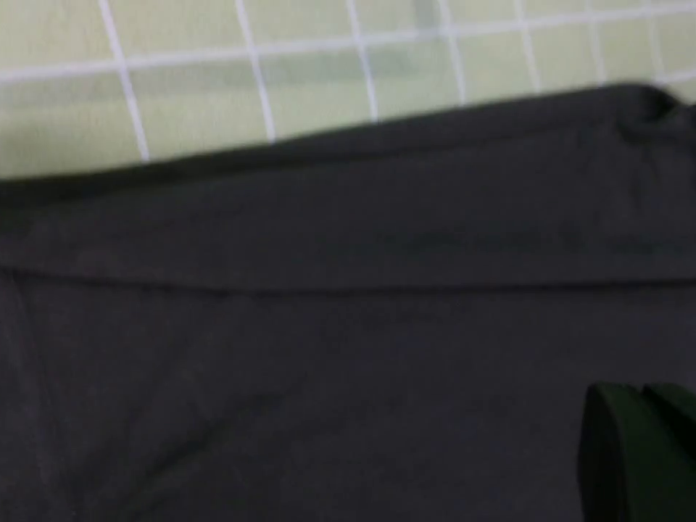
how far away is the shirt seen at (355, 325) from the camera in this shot 26.3 centimetres
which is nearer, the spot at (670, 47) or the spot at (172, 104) the spot at (172, 104)
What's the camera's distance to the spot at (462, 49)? 29.1 centimetres
